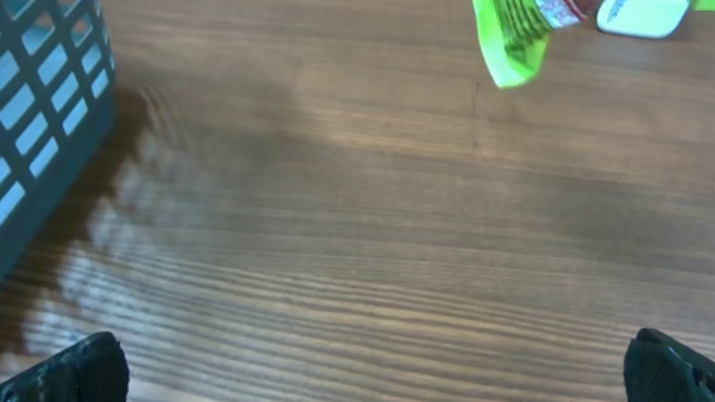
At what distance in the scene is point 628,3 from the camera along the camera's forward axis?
47.8 centimetres

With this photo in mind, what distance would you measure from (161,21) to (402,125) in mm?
258

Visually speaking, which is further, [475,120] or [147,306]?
[475,120]

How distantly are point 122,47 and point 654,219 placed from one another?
0.479m

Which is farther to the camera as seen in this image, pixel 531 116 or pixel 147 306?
pixel 531 116

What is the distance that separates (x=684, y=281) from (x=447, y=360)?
0.190 m

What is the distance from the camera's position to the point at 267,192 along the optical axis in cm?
36.2

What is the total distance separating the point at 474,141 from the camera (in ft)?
1.331

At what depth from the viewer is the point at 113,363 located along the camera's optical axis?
92 millimetres

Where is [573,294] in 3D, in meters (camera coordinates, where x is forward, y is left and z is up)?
(0.329, -0.149, -0.064)

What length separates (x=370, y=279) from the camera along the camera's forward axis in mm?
327

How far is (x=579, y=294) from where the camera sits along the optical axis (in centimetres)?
33.0

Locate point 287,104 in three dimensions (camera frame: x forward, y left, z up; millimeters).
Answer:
(416, 60, 83)

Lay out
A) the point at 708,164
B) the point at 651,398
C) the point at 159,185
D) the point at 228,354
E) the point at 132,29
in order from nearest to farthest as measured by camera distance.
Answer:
the point at 651,398
the point at 228,354
the point at 159,185
the point at 708,164
the point at 132,29

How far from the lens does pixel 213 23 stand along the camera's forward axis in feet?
1.552

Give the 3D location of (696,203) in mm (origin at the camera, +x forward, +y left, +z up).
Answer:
(382, -277, -2)

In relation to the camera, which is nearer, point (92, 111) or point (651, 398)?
point (651, 398)

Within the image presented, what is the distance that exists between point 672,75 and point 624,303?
282mm

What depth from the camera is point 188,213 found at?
0.348 metres

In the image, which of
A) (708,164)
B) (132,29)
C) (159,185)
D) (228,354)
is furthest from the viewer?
(132,29)

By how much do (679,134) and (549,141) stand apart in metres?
0.130

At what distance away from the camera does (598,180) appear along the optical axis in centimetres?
38.9

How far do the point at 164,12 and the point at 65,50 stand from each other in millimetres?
203
